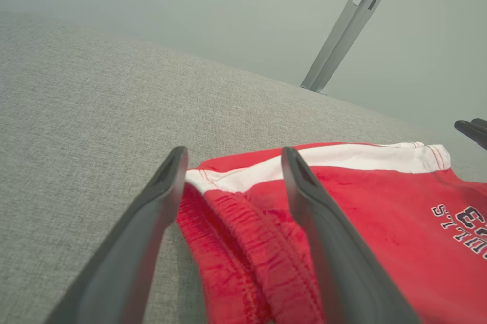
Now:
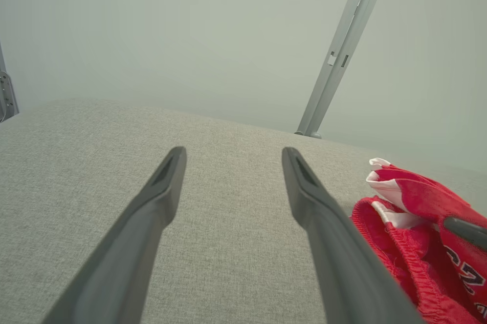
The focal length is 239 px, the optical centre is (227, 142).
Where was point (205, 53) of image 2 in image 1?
out of view
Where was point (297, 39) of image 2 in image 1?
out of view
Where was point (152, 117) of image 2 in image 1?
[110, 45]
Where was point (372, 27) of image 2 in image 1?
out of view
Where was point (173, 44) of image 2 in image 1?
out of view
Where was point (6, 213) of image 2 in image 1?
out of view
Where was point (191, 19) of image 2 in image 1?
out of view
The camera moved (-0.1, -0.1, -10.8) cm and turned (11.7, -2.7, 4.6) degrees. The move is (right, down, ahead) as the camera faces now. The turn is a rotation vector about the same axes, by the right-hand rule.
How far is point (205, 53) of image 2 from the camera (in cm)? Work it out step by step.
Match in image 1: out of view, so can't triangulate
Estimated depth ≈ 61.6 cm
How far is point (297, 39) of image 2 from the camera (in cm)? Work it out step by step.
Match in image 1: out of view, so can't triangulate
Estimated depth ≈ 58.2 cm
